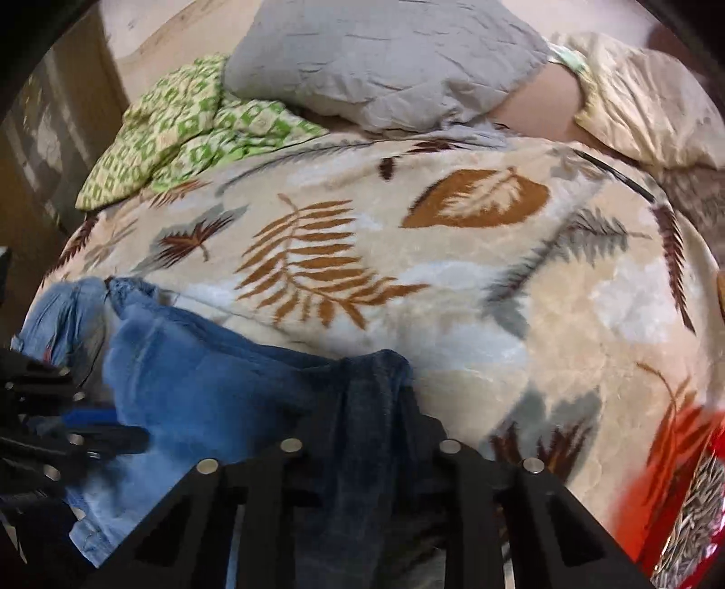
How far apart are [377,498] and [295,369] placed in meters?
0.069

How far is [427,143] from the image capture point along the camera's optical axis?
12.01 inches

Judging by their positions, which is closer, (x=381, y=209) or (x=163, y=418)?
(x=163, y=418)

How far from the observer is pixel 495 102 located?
11.72 inches

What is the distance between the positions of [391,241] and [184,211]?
1.001 ft

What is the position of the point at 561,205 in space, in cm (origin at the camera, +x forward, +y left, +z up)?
(21.5, -19.7, 11.5)

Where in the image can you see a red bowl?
(693, 512)

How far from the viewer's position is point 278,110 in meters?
0.352

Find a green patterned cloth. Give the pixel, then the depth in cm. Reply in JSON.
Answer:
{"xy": [181, 132], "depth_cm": 33.7}

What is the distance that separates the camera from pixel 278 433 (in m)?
0.107

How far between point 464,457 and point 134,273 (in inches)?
14.46

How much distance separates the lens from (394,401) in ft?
0.348

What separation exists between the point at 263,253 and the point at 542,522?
0.246 metres

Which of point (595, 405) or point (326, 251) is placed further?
point (326, 251)

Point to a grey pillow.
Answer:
(385, 59)

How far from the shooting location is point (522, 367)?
110mm

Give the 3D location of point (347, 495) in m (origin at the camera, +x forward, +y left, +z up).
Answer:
(0.084, 0.007, -0.062)

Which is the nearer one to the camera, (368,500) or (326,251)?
(368,500)

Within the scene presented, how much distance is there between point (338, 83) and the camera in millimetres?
284

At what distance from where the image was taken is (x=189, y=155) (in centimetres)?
35.4
